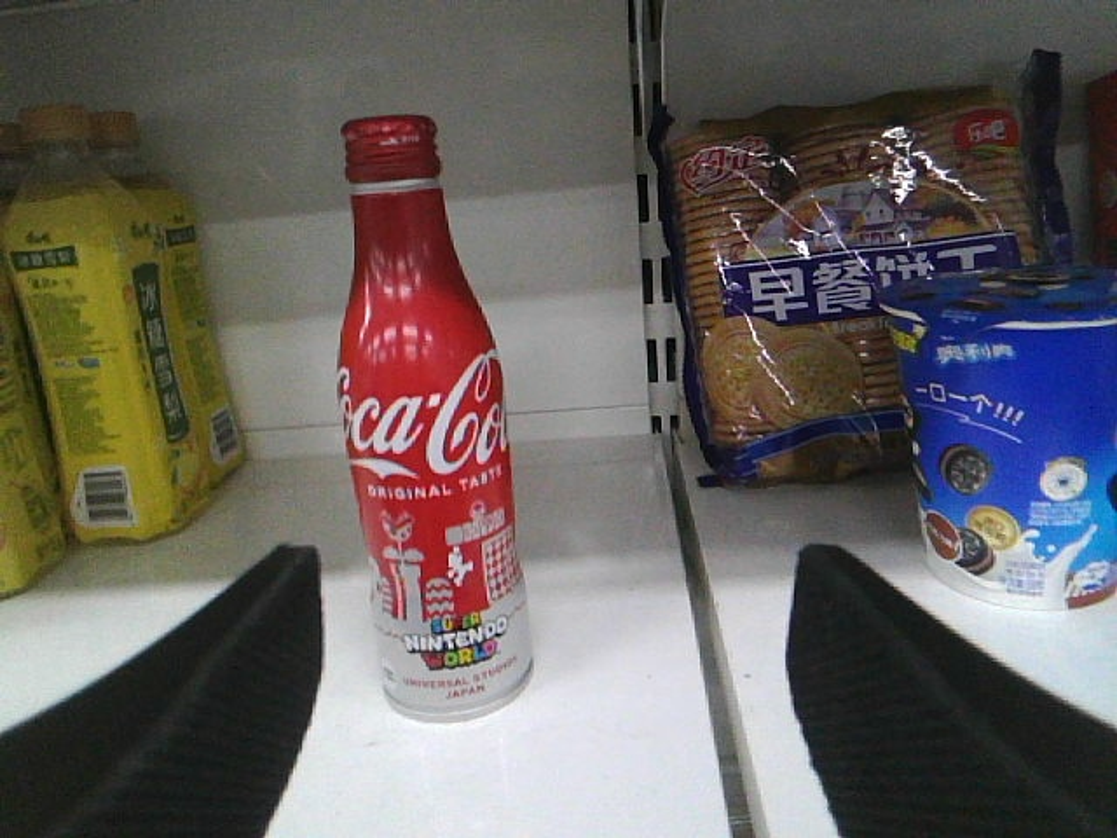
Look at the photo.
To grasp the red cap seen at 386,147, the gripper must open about 0.018 m.
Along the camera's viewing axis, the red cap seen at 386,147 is 0.242 m out.
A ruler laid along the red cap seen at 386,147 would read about 0.025 m.
